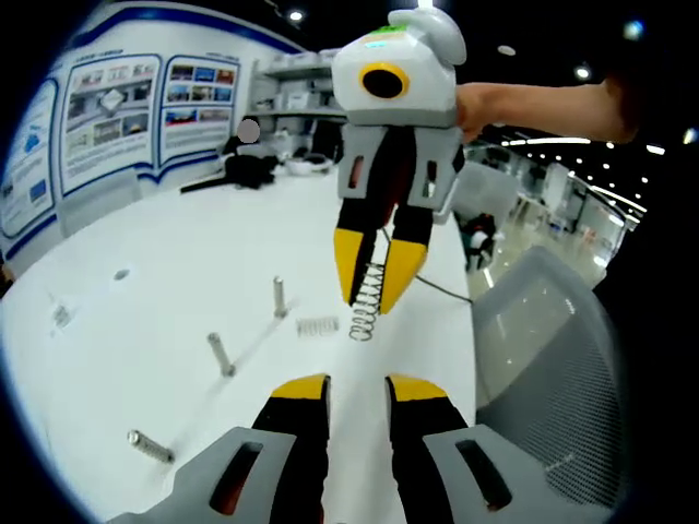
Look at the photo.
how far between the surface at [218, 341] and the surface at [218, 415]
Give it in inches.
3.0 inches
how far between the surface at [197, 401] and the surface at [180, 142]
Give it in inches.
94.0 inches
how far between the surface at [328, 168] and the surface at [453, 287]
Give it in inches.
42.2 inches
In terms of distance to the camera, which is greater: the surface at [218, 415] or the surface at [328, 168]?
the surface at [328, 168]
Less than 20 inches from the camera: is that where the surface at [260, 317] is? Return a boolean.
true
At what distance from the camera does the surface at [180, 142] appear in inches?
58.9 inches
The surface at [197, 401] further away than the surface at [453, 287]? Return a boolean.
false
